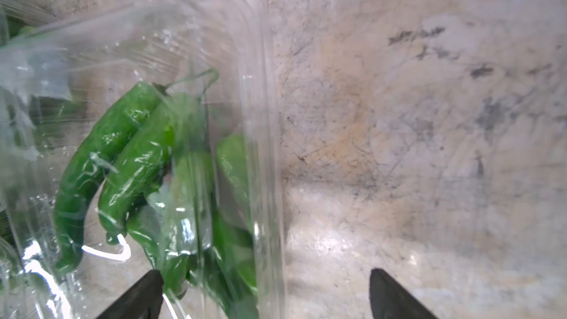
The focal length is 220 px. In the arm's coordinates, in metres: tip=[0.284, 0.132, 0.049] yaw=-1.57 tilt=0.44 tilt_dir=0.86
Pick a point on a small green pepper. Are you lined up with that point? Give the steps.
Small green pepper: pixel (125, 117)
Going straight down, the gripper lands at: (290, 236)
Gap right in the image ≈ -0.082 m
Gap up in the image ≈ 0.066 m
Image right, in the arm's axes = (cos(yaw), sin(yaw)) = (cos(-1.57), sin(-1.57)) = (0.001, -1.000)
Image up, in the arm's axes = (-sin(yaw), cos(yaw)) = (1.000, 0.001)
Move = gap right · image right + gap up · image up = -0.082 · (0.001, -1.000) + 0.066 · (1.000, 0.001) = (0.066, 0.082) m
New position = tip + move = (0.284, 0.132) + (0.066, 0.082) = (0.350, 0.214) m
Distance to move = √(0.066² + 0.082²) = 0.105 m
Lined up (within 0.02 m)? 0.105 ≥ 0.02, so no
